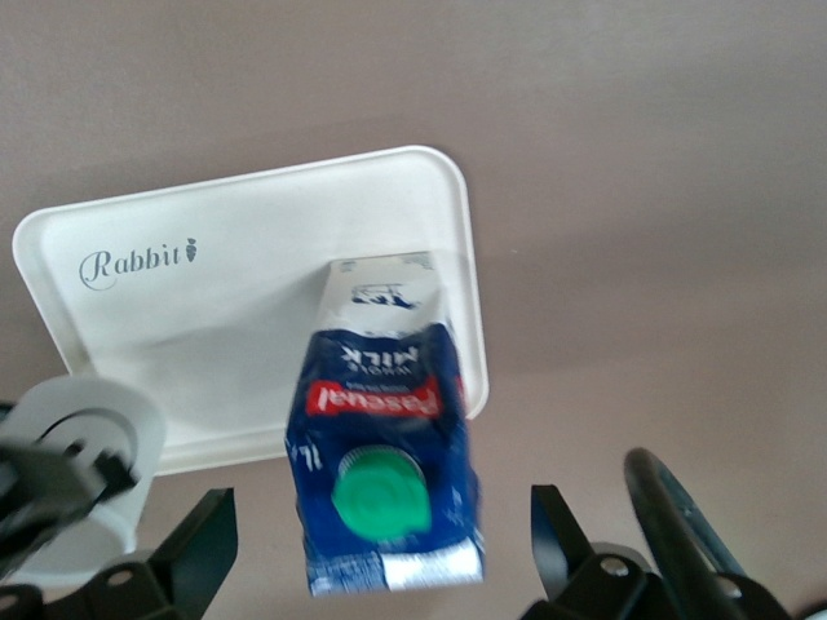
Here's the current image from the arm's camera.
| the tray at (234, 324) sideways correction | Left by 4.8 inches |
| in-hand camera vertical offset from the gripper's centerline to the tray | Up by 1.0 inches |
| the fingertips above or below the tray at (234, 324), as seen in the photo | Below |
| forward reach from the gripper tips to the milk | 0.7 inches |
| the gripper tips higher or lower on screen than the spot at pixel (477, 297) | Lower |
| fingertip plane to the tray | 8.4 inches |
